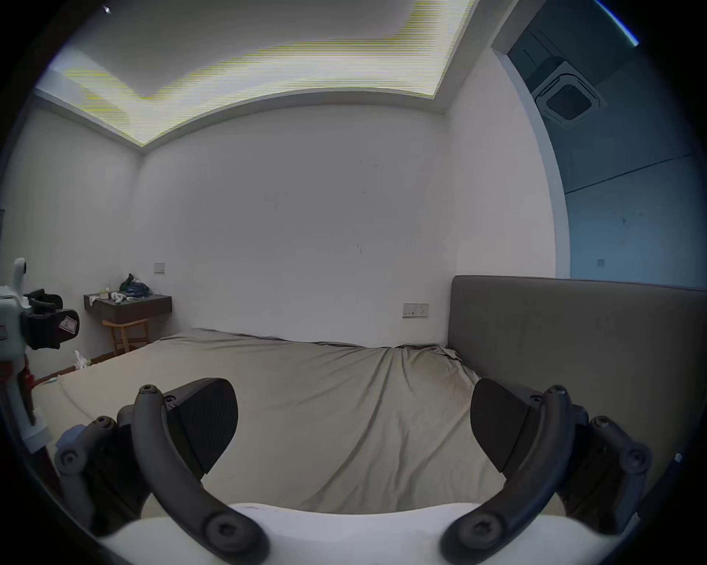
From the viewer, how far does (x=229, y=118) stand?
1261 mm

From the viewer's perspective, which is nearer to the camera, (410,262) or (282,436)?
(282,436)

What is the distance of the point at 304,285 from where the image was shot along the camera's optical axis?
4.470 feet

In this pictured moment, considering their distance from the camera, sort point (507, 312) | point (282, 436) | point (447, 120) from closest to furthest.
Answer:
point (282, 436) → point (507, 312) → point (447, 120)

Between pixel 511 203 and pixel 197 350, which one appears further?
pixel 197 350

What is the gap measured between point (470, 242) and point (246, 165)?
1.690m

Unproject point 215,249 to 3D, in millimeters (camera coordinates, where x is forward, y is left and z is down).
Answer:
(1356, 1043, -255)

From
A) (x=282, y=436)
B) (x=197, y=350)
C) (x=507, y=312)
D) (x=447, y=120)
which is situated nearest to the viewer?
(x=282, y=436)

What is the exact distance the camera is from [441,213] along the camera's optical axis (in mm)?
1318

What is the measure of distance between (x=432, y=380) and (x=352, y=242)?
94.0 cm

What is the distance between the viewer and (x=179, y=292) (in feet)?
4.528

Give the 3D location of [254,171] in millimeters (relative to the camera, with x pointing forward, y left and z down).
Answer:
(1317, 740, -835)

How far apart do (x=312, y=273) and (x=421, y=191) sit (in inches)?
36.77

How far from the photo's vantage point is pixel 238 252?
1.356 m

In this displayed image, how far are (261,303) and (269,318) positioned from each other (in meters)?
0.118

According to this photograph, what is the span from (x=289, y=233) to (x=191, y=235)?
89.9 centimetres

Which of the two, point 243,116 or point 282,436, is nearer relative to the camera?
point 282,436

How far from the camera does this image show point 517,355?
61.2 cm

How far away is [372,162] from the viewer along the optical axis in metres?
1.304

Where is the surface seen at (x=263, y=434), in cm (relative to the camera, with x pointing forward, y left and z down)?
(48.8, 27.1, 45.8)

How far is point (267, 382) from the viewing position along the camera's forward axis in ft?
2.639

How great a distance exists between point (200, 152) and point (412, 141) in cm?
182.2

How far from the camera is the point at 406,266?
4.410 ft
